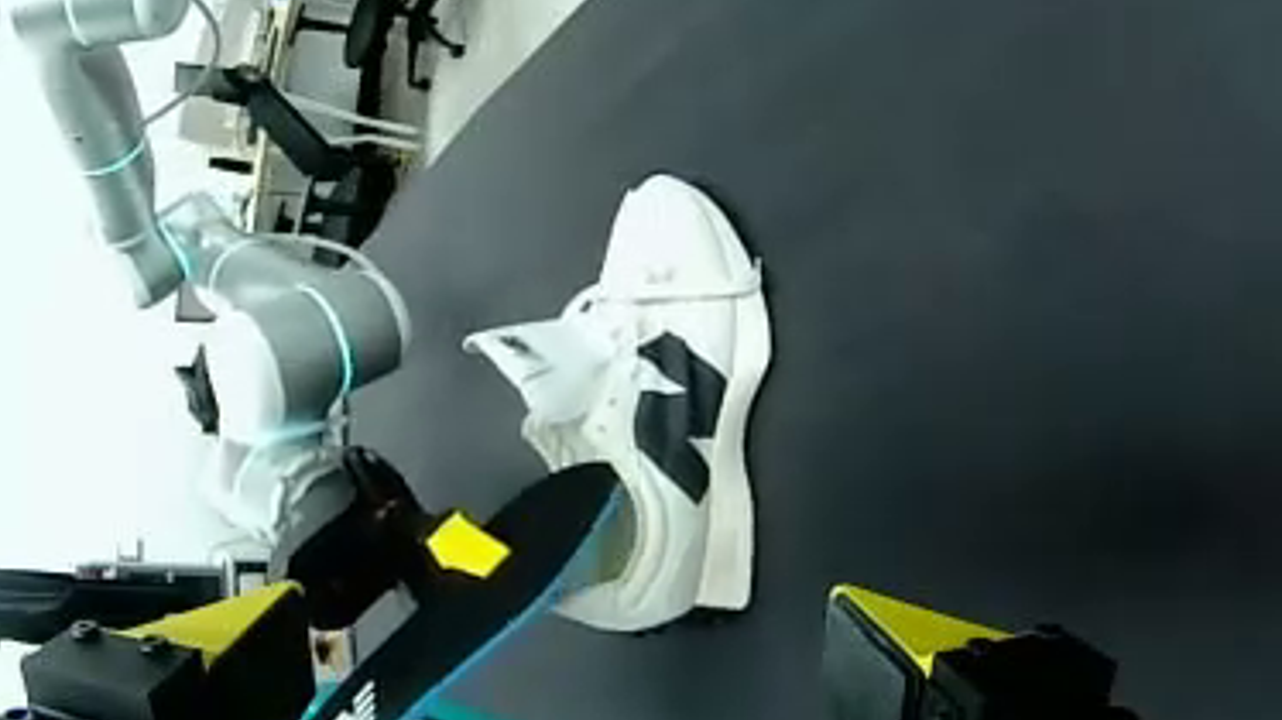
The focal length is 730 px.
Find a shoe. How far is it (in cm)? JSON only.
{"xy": [639, 385], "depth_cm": 40.7}
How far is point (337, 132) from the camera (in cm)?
350.2
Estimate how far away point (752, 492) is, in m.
0.430
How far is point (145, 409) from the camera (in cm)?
288.5
